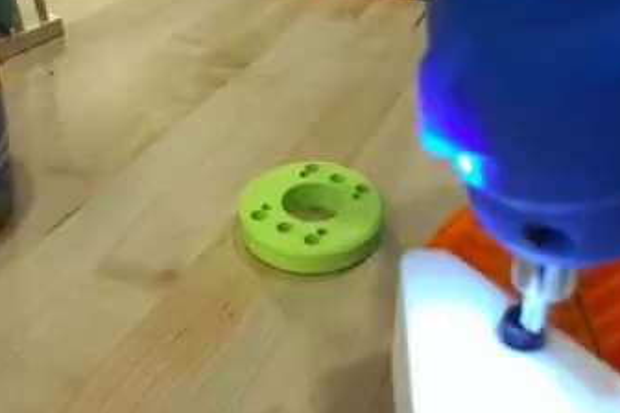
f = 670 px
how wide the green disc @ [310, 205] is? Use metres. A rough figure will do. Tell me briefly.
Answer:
The real width of the green disc @ [310, 205] is roughly 0.08 metres.
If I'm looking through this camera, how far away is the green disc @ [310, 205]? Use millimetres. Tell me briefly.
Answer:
Relative to the camera, the green disc @ [310, 205] sits at a depth of 427 millimetres.
